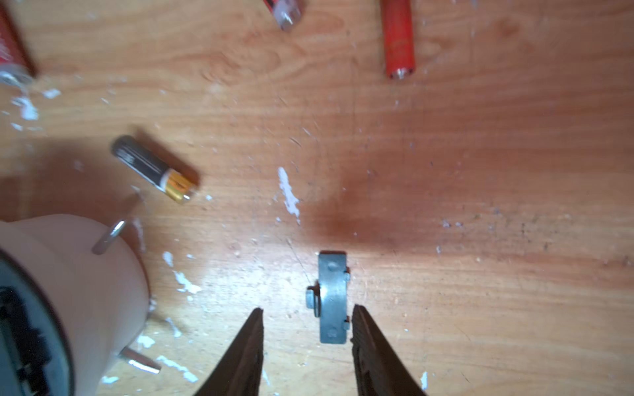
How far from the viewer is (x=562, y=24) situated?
10.7 cm

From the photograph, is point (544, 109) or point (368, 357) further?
point (544, 109)

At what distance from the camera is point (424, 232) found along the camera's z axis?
0.418 feet

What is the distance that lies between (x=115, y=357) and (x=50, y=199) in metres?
0.107

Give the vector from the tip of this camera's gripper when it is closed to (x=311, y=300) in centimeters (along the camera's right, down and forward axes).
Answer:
(0.0, 1.2, 4.4)

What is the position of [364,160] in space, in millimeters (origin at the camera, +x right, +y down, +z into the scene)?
(31, -17, 125)

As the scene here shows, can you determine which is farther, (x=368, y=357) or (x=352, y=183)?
(x=352, y=183)

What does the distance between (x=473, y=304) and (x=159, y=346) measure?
20.9 centimetres

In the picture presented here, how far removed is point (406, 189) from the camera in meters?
0.125

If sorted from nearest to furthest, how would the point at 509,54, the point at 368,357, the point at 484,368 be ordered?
the point at 368,357 < the point at 509,54 < the point at 484,368

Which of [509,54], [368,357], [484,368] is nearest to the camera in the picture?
[368,357]

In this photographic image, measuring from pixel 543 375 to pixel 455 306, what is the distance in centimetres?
6.4

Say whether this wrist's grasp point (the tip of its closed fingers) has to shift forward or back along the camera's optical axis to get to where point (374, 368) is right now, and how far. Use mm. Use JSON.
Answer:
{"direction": "back", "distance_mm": 22}

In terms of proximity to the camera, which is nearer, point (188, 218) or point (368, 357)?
point (368, 357)

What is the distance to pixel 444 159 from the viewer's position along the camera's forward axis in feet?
0.397

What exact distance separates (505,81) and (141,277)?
0.239 meters

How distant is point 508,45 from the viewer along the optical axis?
110 mm

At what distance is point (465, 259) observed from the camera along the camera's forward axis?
0.127m

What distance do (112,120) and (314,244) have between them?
5.66 inches

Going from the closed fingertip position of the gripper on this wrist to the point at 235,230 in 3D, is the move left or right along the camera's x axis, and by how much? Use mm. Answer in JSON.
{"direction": "left", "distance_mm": 48}

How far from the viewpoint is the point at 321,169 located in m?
0.129

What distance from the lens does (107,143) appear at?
13.9cm

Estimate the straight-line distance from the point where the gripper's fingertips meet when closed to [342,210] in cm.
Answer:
5.7

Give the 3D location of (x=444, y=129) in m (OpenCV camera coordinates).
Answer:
(0.072, -0.032, 0.119)

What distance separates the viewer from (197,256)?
144 millimetres

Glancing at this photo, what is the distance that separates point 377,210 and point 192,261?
0.121m

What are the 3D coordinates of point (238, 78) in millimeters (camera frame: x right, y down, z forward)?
(-41, -61, 126)
